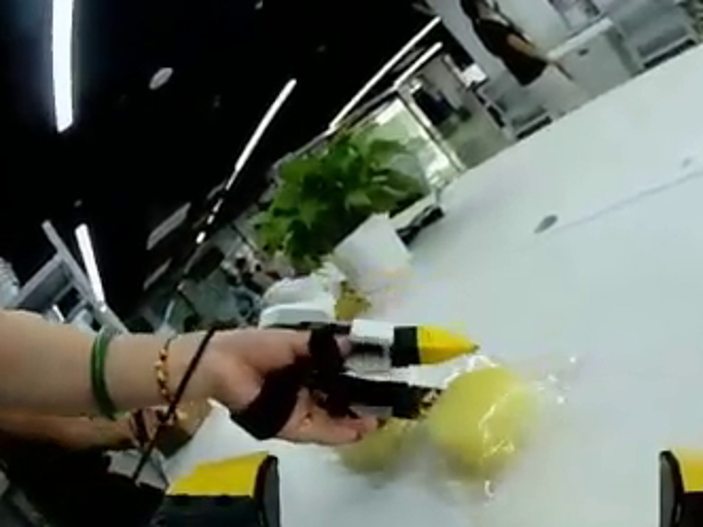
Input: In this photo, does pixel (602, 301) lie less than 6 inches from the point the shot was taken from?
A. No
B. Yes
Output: A.
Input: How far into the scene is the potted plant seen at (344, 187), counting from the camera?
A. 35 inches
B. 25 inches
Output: A.
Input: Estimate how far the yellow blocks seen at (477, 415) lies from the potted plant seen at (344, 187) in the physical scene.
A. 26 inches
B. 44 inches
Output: A.
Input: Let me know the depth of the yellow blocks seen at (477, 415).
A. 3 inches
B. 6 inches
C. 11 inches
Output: C.
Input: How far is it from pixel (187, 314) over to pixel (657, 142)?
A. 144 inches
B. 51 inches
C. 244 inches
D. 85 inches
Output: C.
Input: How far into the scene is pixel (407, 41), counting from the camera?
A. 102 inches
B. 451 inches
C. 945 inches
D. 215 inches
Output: D.
